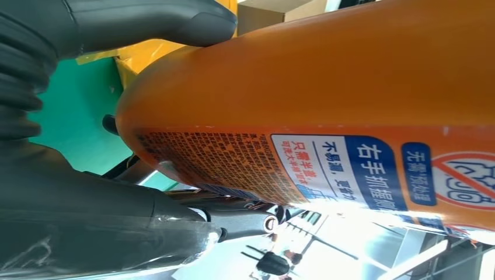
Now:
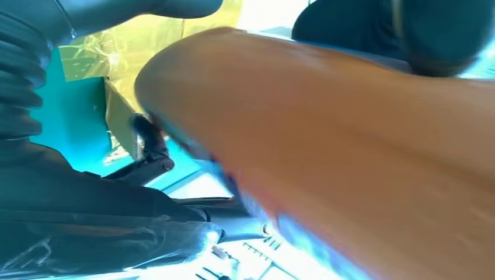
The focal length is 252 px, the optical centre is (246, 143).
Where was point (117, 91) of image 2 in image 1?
[130, 69]
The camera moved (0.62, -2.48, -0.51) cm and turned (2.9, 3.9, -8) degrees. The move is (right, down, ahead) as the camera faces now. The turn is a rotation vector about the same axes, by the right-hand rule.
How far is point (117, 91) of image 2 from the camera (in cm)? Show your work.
Same point in image 1: (130, 69)
Lens distortion: small
Corrected for the turn = (130, 69) rotated by (-2.9, -3.9, 8) degrees = (121, 64)
Shift in y = 64 - 91 = -27 px
Pixels from centre = 64 - 143 = -79 px
Depth = (focal length · move down - pixels from centre · move ahead) / shift = (252 · (-2.48) - (-79) · (-0.51)) / (-27) = (-624.96 - 40.29) / (-27) = -665.25 / (-27) = 24.6 cm
